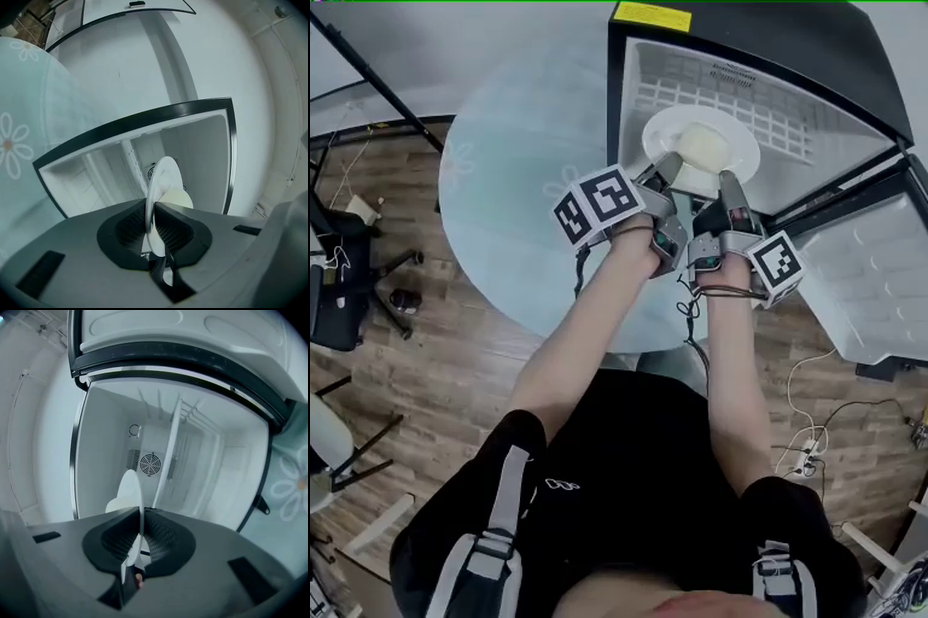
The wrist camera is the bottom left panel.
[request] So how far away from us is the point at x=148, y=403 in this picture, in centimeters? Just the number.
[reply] 20.2
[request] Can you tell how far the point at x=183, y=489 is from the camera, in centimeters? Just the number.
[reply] 36.8
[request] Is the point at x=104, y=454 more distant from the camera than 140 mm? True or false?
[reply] true
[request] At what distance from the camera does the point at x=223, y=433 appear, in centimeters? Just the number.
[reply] 26.8
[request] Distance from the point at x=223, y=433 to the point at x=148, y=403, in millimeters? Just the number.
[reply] 263
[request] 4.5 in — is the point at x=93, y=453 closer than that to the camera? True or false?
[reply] false
